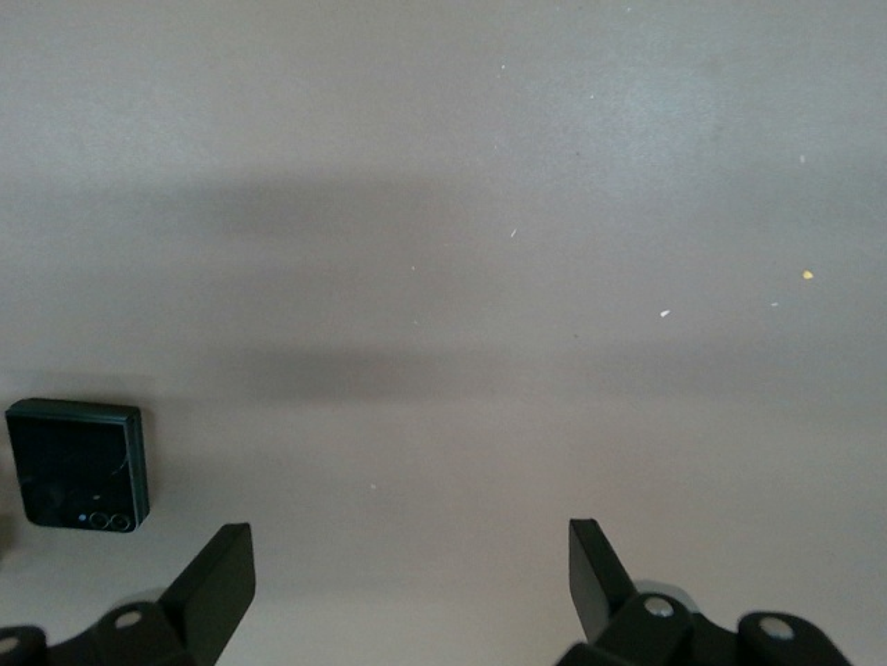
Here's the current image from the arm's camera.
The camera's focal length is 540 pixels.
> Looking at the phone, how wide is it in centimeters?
7.5 cm
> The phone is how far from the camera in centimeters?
32.5 cm
